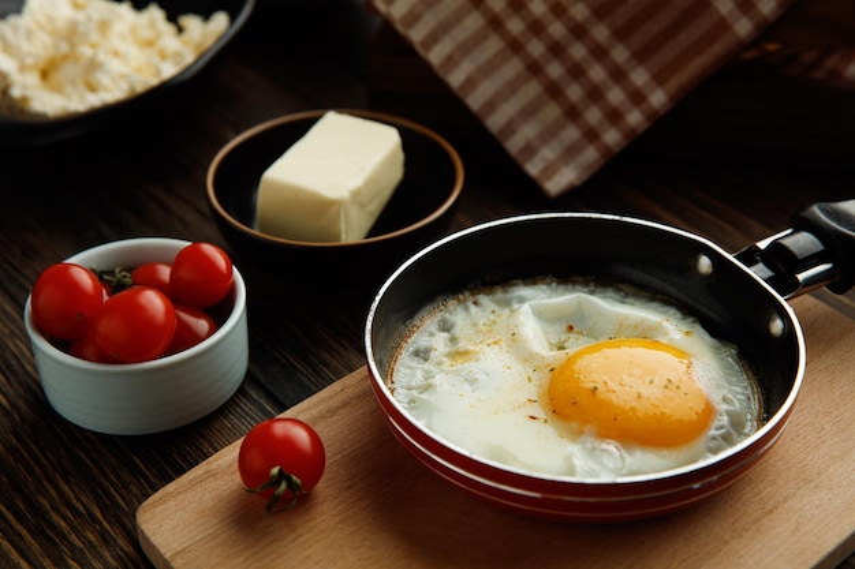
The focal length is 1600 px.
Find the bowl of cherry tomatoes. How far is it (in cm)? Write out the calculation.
Position in the image: (138, 333)
Endpoints: (34, 352), (245, 314)
Size in pixels = √((245 − 34)² + (352 − 314)²) = 214 px
Physical size ≈ 6.8 cm
Depth = focal length × physical size ÷ size in pixels = 1600 × 6.8 ÷ 214 = 50.8 cm
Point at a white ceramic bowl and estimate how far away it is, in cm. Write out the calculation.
Position in the image: (146, 380)
Endpoints: (43, 388), (247, 339)
Size in pixels = √((247 − 43)² + (388 − 339)²) = 210 px
Physical size ≈ 6.7 cm
Depth = focal length × physical size ÷ size in pixels = 1600 × 6.7 ÷ 210 = 51.0 cm
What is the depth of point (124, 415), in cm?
50.8
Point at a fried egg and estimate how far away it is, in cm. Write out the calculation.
Position in the image: (572, 381)
Endpoints: (392, 362), (758, 400)
Size in pixels = √((758 − 392)² + (400 − 362)²) = 368 px
Physical size ≈ 11.3 cm
Depth = focal length × physical size ÷ size in pixels = 1600 × 11.3 ÷ 368 = 49.1 cm
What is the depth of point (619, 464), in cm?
47.0
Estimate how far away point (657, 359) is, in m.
0.495
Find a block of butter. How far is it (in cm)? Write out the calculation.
Position in the image: (331, 180)
Endpoints: (260, 231), (398, 133)
Size in pixels = √((398 − 260)² + (231 − 133)²) = 169 px
Physical size ≈ 6.2 cm
Depth = focal length × physical size ÷ size in pixels = 1600 × 6.2 ÷ 169 = 58.7 cm
